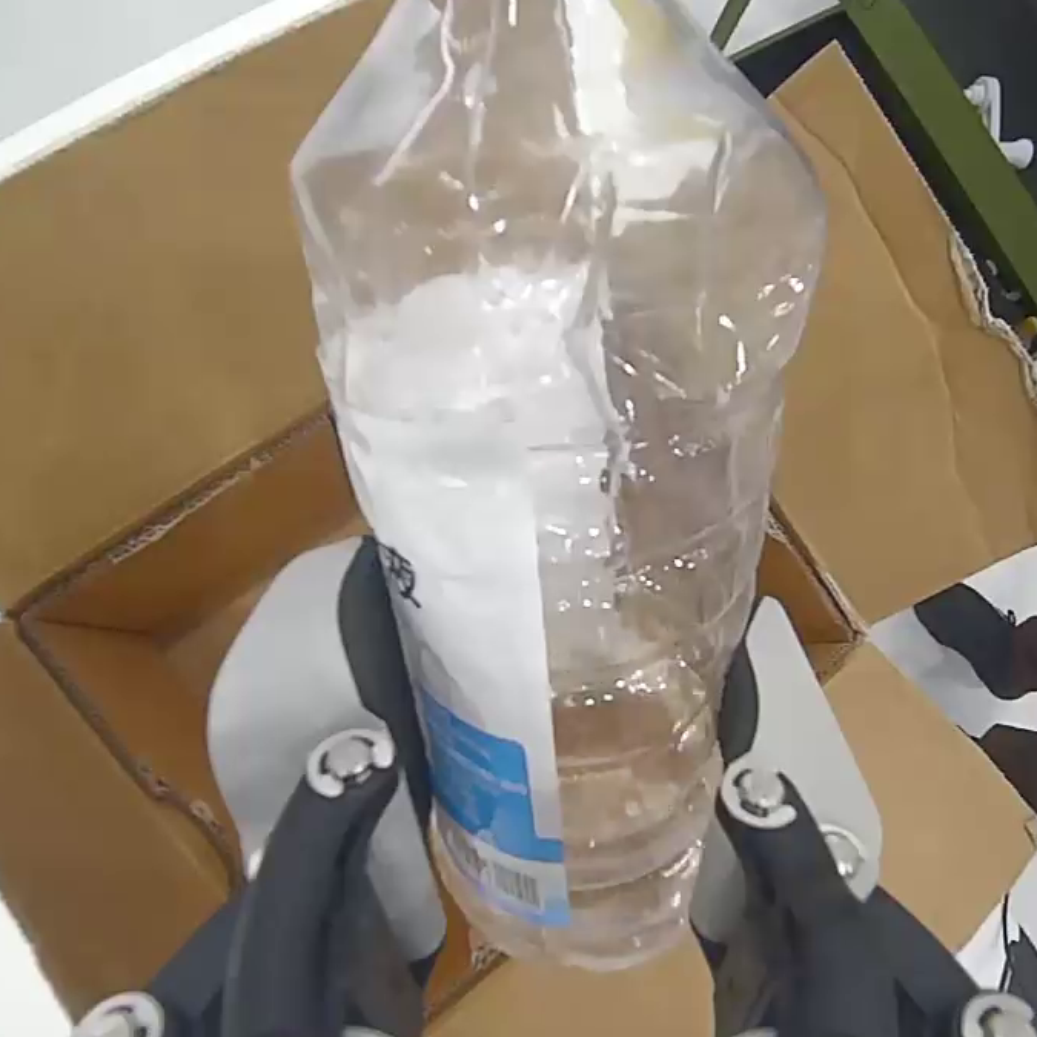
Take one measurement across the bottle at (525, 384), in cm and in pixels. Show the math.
Real span ~ 5.5 cm
Opposite edges: (326, 384), (782, 384)
Span in the image = 782 - 326 = 456 px
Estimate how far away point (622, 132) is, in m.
0.071
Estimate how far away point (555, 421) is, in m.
0.079
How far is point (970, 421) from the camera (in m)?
0.315
